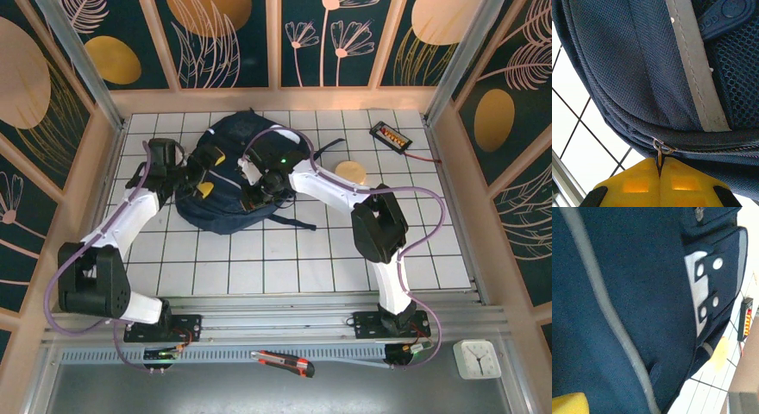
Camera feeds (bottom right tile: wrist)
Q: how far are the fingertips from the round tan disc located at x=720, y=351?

approx. 428 millimetres

